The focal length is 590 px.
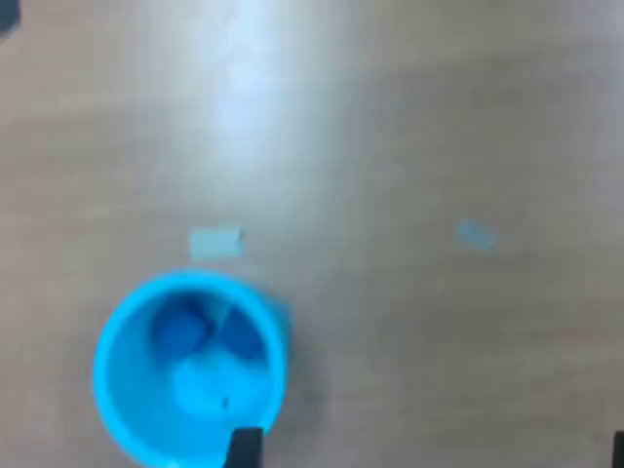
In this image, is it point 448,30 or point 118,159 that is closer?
point 448,30

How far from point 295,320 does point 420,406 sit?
92mm

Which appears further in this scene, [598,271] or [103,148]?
[103,148]

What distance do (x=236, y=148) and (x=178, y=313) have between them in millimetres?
106

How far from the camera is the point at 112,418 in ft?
0.987

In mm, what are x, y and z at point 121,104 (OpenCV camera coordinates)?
(-118, -82, 374)

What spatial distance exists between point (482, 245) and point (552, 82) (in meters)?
0.102

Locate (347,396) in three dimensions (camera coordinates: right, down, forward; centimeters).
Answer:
(2.3, 9.9, 36.9)

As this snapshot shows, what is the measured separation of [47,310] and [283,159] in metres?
0.180

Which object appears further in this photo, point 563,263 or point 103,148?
point 103,148

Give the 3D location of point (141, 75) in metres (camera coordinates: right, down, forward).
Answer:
(-0.105, -0.099, 0.372)

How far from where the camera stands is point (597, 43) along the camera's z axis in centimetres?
34.6

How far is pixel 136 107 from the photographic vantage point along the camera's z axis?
1.224 feet

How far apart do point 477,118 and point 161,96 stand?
19.3 cm

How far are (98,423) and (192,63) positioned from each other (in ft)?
0.771

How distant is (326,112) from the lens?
1.189 feet

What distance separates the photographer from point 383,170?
0.361m

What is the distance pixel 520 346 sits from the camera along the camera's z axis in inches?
14.09

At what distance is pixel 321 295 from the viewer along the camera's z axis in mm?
368

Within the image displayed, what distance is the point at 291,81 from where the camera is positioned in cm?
36.3

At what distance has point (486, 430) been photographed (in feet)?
1.188
